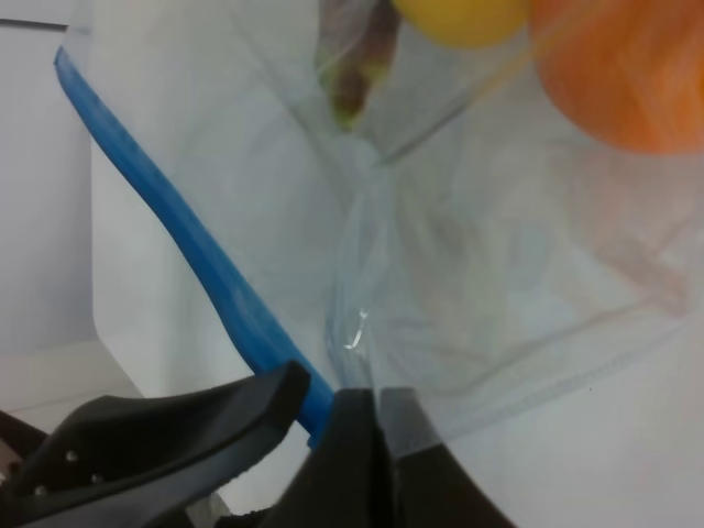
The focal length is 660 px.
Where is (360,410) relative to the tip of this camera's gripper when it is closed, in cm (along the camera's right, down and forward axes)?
(-0.3, -0.8, -1.4)

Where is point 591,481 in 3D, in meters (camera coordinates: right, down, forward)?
(0.103, 0.091, 0.286)

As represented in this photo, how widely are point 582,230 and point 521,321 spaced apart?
0.05 m

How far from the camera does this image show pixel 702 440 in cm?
24.6

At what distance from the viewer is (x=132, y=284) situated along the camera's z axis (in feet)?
2.26

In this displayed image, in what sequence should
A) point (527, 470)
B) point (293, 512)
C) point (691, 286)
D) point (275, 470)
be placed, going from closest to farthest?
point (293, 512) → point (691, 286) → point (527, 470) → point (275, 470)

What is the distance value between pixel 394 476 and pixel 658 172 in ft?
0.66

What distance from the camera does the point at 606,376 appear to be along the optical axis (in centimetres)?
27.3

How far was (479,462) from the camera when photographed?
1.107ft

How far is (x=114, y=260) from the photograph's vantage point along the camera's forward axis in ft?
2.37

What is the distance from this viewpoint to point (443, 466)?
89 mm

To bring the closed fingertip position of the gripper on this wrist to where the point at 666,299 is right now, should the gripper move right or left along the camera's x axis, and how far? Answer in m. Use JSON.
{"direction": "right", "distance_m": 0.114}

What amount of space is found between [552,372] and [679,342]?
0.191 ft

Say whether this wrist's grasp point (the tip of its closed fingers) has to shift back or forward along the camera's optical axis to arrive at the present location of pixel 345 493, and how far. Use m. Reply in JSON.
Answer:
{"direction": "back", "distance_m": 0.037}

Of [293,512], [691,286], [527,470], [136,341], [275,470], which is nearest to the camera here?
[293,512]

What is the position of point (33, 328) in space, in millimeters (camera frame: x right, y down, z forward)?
(-371, 70, 785)

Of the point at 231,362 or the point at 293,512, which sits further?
the point at 231,362

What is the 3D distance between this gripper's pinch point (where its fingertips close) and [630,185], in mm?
182

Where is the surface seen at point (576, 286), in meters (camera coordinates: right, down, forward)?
(0.095, 0.008, 0.278)

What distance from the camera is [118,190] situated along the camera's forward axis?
26.77 inches

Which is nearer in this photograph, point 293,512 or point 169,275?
point 293,512

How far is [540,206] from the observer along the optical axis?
28.6 cm

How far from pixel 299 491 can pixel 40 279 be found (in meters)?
0.76

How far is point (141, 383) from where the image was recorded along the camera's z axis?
71.0 cm

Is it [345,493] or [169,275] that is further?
[169,275]

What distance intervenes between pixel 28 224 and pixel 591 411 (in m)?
0.63

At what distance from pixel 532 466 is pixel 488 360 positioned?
0.05m
